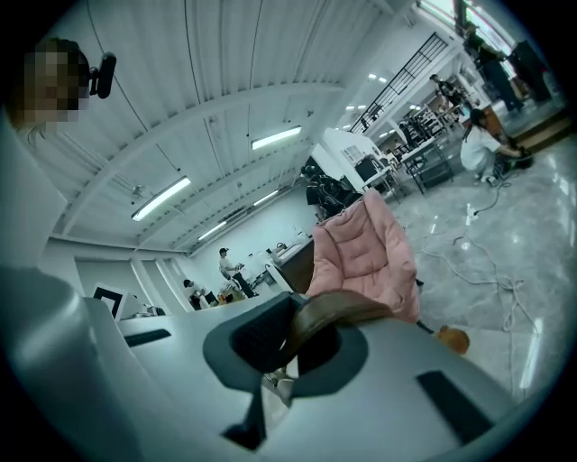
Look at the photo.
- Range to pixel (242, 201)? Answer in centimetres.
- 462.2 centimetres.
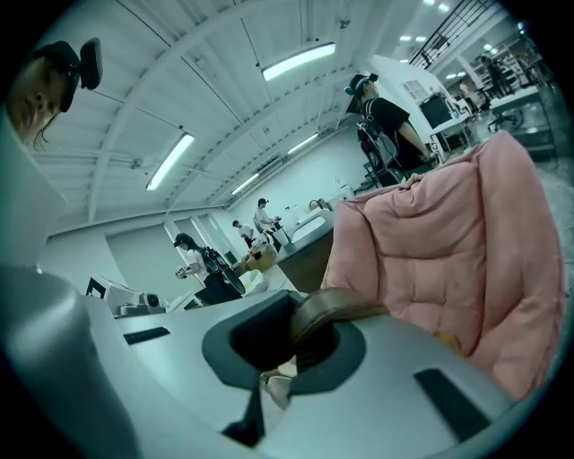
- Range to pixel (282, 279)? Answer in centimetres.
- 241.9 centimetres.
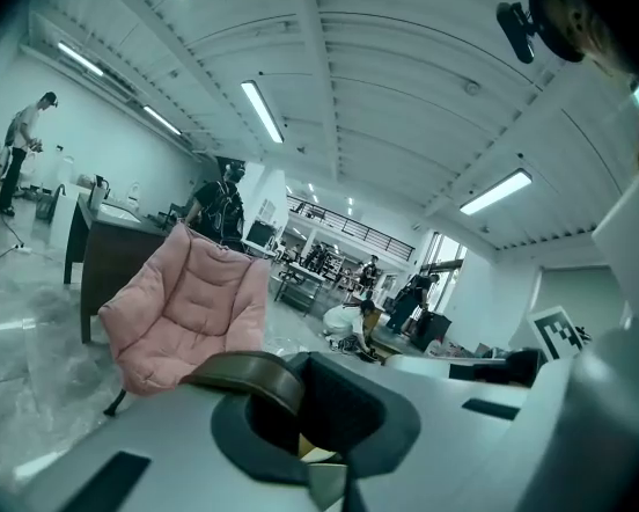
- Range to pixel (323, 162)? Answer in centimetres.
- 338.4 centimetres.
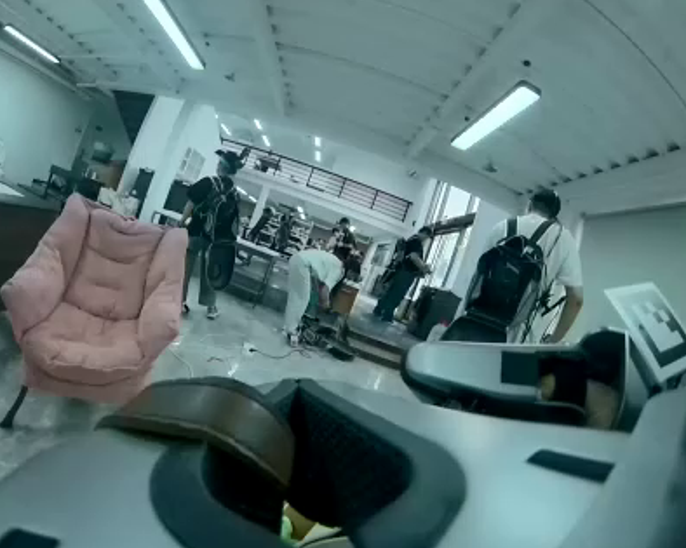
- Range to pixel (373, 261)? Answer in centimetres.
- 551.7 centimetres.
